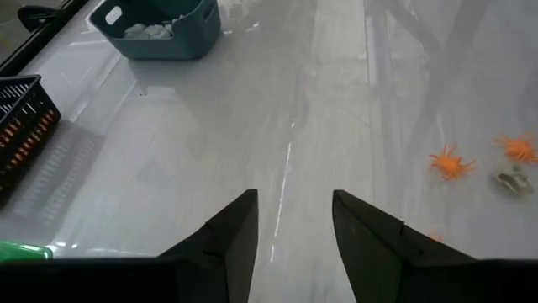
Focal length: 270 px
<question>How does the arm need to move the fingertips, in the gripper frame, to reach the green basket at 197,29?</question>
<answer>Left: 98 millimeters, up: 84 millimeters and forward: 250 millimeters</answer>
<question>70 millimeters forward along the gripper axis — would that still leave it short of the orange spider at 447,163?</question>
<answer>Yes</answer>
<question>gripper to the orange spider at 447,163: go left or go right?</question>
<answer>Right</answer>
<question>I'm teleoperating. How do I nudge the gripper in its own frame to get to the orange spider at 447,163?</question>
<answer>Right: 127 millimeters, down: 24 millimeters and forward: 100 millimeters</answer>
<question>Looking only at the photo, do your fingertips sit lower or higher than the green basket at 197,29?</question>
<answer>Lower</answer>
